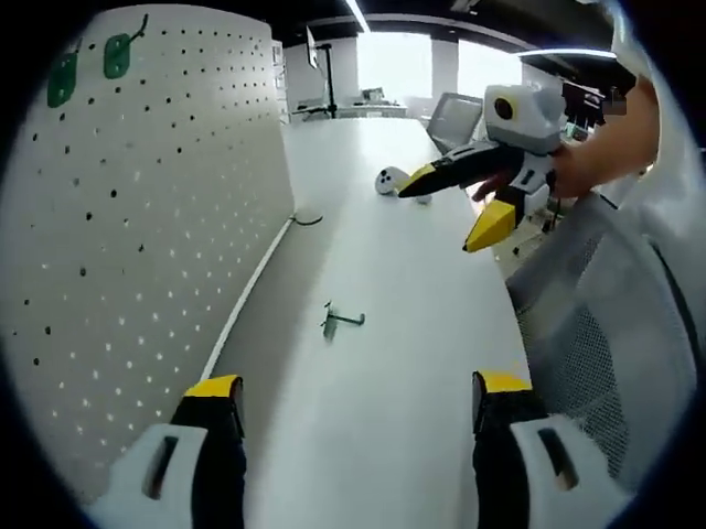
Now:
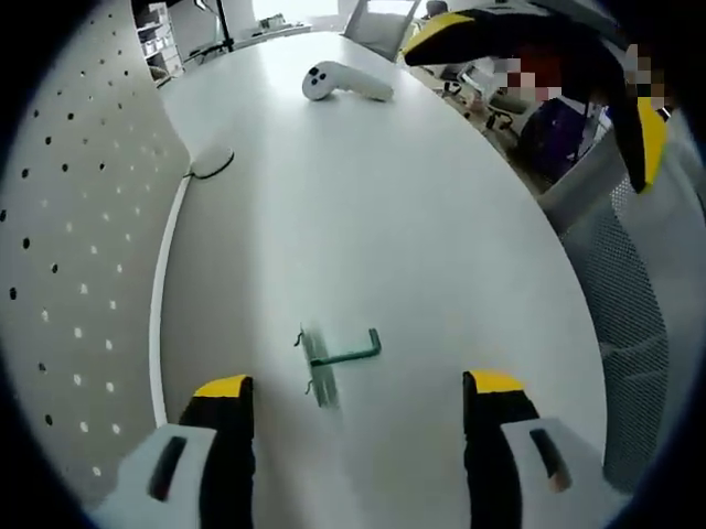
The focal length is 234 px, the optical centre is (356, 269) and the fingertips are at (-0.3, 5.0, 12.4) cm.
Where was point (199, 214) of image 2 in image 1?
[291, 247]
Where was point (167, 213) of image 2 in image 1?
[269, 241]
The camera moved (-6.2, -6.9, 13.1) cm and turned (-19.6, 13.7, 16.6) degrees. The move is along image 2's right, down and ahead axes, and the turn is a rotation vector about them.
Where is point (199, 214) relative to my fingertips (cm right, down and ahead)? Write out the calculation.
Match in image 1: (291, 247)
Lens distortion: too large to triangulate
Depth by eye ≈ 17.4 cm
Right of the camera ≈ -14.3 cm
Down from the camera ≈ -5.0 cm
Offset = (right, down, depth) − fingertips = (-14.3, -5.0, 17.4) − (-0.3, 5.0, 12.4) = (-14.0, -10.0, 5.0) cm
Would closing now pinch that exact spot? no
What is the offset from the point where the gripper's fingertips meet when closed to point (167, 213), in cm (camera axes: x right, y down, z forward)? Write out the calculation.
Match in image 1: (269, 241)
Lens distortion: too large to triangulate
Depth by eye ≈ 15.9 cm
Right of the camera ≈ -17.5 cm
Down from the camera ≈ -5.2 cm
Offset = (right, down, depth) − fingertips = (-17.5, -5.2, 15.9) − (-0.3, 5.0, 12.4) = (-17.2, -10.2, 3.5) cm
Would closing now pinch that exact spot? no
